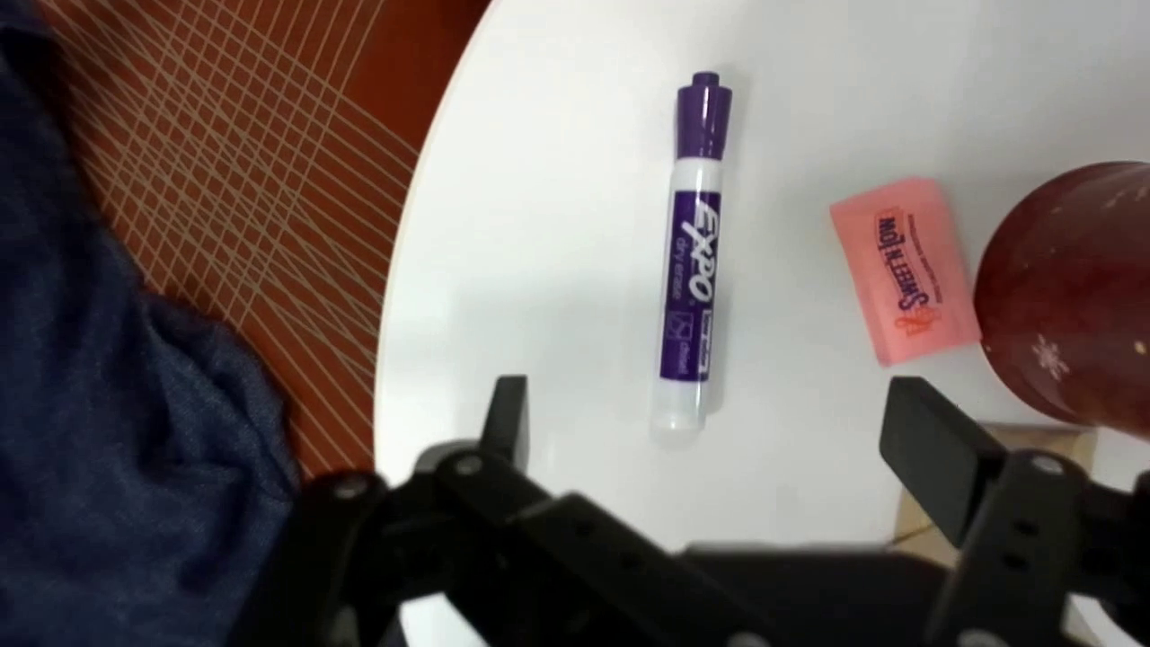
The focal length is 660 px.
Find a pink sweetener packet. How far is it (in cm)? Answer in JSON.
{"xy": [907, 270], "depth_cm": 22.0}
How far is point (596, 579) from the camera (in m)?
0.082
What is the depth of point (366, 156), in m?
0.506
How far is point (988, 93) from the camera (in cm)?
21.9
